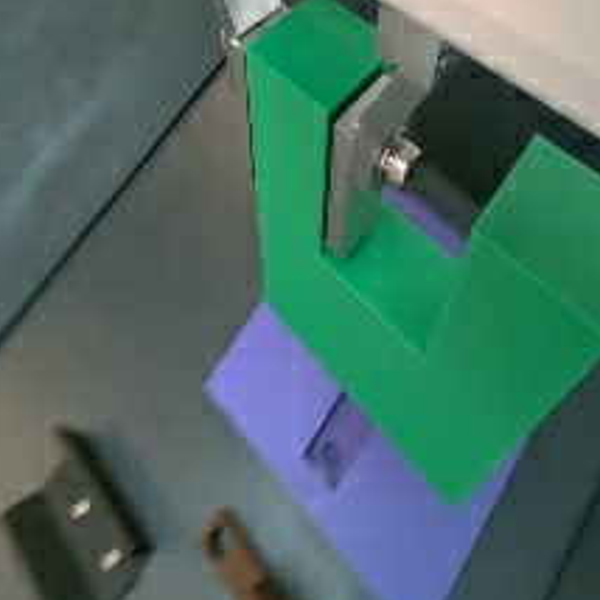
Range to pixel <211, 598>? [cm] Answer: 40.1 cm
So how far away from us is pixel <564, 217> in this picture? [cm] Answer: 9.6 cm
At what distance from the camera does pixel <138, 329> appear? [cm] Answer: 47.9 cm
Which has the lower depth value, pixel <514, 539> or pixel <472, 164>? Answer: Pixel <514, 539>
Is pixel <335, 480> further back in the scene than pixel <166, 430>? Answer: Nope
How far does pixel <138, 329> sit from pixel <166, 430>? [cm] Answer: 9.3 cm
